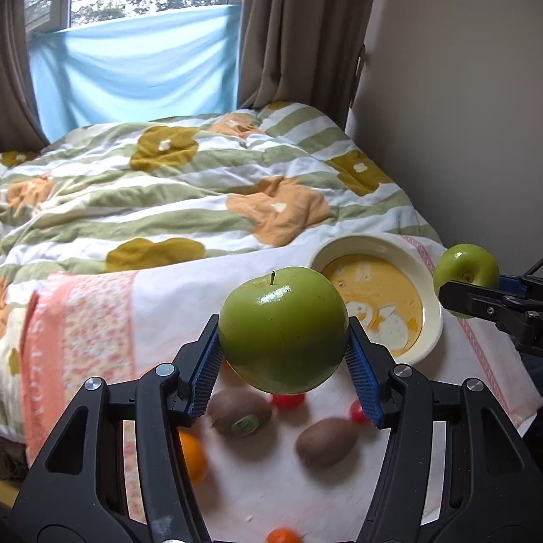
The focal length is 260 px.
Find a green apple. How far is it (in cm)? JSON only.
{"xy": [283, 330], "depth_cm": 8.0}
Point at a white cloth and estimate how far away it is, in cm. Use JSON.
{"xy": [169, 309], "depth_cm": 28.3}
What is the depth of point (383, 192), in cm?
75.7
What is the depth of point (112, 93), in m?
0.902
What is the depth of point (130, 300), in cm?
27.8
